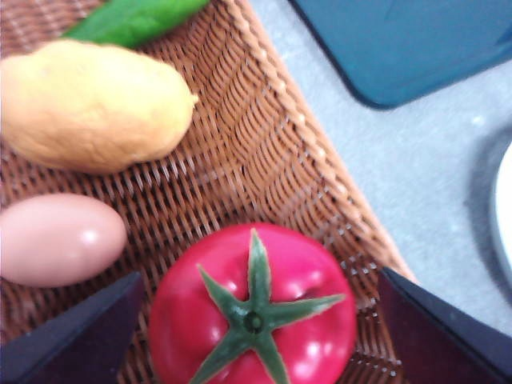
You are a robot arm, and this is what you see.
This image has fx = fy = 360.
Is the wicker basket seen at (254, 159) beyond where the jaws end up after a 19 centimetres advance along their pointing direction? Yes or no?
No.
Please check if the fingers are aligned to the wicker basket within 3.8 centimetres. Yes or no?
Yes.
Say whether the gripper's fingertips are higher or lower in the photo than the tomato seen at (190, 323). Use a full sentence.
The gripper's fingertips are higher in the photo.
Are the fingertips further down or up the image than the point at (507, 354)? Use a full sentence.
In the image, the fingertips appear further up.
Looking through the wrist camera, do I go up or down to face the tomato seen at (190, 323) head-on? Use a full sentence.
For the jaws to point directly at the tomato, the camera frame direction is down.
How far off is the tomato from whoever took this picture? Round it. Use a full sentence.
In camera coordinates, the tomato has a depth of 13 centimetres.
